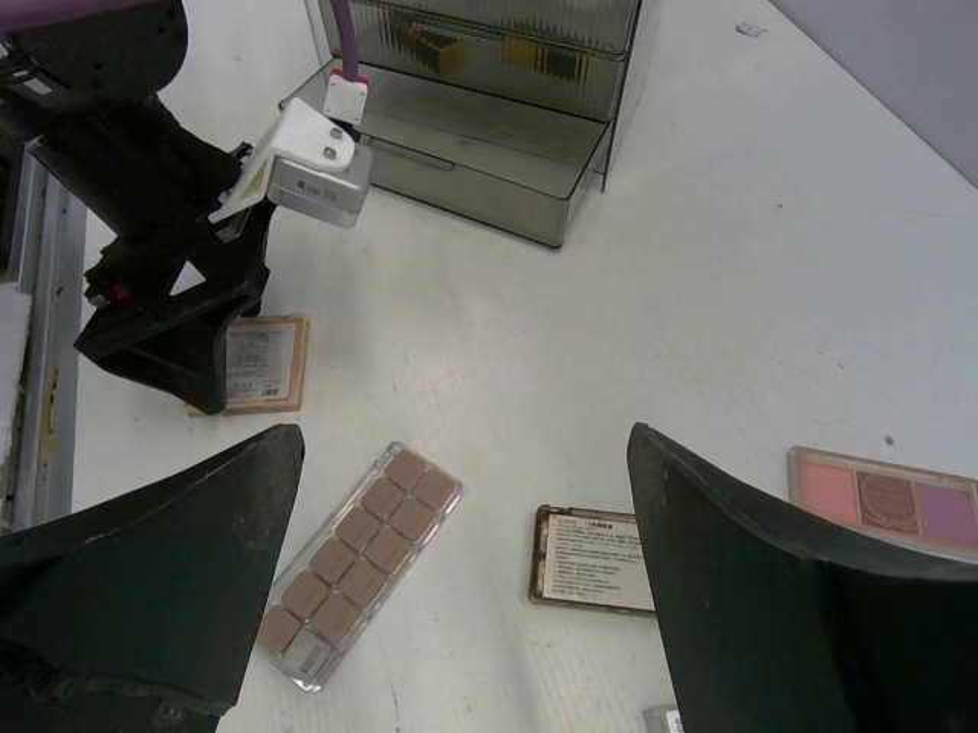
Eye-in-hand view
### Would the hand remain short of the palette @ (355, 561) following a 30 millimetres forward move along its axis?
Yes.

### State the lateral offset of the palette @ (355, 561) with respect to the gripper tips. Give it in mm. Leave out the unit. Count right as positive.
-66

